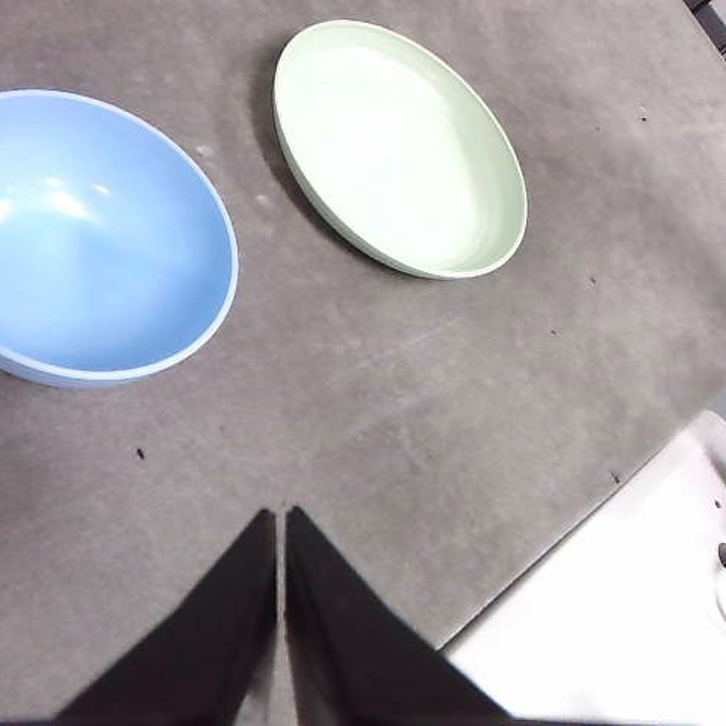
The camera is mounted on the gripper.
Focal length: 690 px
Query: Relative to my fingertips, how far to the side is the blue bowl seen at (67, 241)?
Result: The side-to-side move that centers the gripper on the blue bowl seen at (67, 241) is 10.3 centimeters left.
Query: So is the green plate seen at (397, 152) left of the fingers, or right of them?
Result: With respect to the fingers, the green plate seen at (397, 152) is located on the right.
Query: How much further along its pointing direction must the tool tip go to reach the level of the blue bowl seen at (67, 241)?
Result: The approach-axis offset between the TCP and the blue bowl seen at (67, 241) is 22.3 centimeters.
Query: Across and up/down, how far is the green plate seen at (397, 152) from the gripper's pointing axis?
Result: The alignment correction needed for the green plate seen at (397, 152) in the gripper's frame is 8.0 centimeters right and 4.1 centimeters up.
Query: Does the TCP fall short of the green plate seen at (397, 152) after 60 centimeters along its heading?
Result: nope
